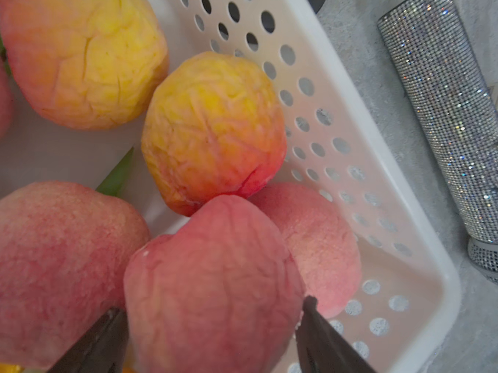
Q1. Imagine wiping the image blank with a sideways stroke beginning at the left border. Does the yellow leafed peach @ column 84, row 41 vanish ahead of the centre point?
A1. yes

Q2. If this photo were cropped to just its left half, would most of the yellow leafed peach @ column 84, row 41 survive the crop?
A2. yes

